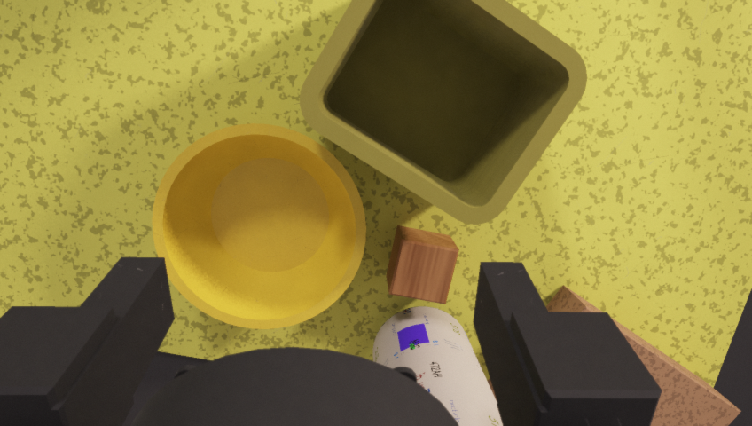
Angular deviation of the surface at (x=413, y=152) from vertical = 90°
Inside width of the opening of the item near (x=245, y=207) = 3.4 inches
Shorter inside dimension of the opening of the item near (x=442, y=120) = 2.5 inches
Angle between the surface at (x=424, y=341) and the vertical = 0°
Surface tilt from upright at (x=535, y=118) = 0°
